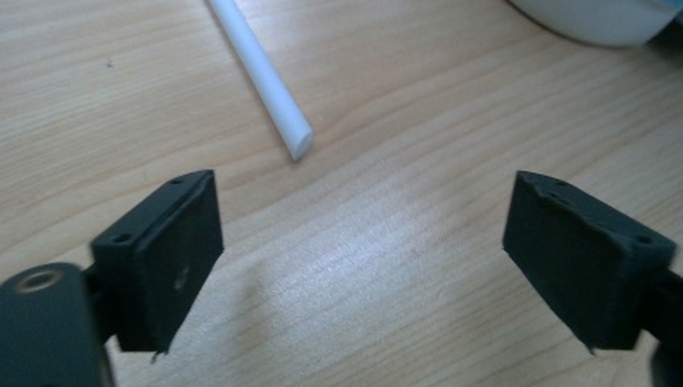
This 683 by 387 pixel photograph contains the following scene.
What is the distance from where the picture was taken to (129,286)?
0.209 ft

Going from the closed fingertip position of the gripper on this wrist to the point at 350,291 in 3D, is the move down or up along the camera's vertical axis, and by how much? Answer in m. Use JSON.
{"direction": "down", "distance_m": 0.032}

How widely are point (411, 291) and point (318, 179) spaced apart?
0.056 m

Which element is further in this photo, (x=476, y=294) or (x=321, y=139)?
(x=321, y=139)

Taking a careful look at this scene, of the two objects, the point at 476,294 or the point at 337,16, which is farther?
the point at 337,16

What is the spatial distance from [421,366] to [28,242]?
5.75 inches

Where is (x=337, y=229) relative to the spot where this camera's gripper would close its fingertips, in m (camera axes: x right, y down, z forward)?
(-0.011, 0.012, 0.020)

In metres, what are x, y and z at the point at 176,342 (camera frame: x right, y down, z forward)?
(-0.053, 0.048, 0.112)

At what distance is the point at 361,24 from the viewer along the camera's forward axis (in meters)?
0.190

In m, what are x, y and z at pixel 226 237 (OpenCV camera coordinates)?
(-0.043, 0.016, 0.129)

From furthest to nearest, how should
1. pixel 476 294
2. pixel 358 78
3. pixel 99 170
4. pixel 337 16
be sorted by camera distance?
pixel 337 16 → pixel 358 78 → pixel 99 170 → pixel 476 294

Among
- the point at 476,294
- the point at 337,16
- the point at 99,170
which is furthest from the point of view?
the point at 337,16

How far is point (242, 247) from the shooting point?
128 mm

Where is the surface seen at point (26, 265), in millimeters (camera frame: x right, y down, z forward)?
(-112, 25, 124)

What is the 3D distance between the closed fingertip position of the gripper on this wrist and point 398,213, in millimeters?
26

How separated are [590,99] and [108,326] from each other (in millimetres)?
202

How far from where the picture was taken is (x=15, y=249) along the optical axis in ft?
0.415

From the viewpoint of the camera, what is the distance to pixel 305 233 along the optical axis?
13.1 cm

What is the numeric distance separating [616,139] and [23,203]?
0.247 m

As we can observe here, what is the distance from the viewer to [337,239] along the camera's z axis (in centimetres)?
12.9

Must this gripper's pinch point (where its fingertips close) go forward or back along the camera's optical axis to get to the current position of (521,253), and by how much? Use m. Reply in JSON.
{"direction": "back", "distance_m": 0.018}

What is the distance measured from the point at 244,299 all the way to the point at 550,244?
0.093 meters

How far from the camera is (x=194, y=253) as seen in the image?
0.271 ft

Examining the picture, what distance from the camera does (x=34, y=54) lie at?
0.176 m

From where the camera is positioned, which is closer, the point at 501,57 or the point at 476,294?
the point at 476,294

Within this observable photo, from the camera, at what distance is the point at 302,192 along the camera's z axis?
139mm

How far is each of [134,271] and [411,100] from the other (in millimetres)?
135
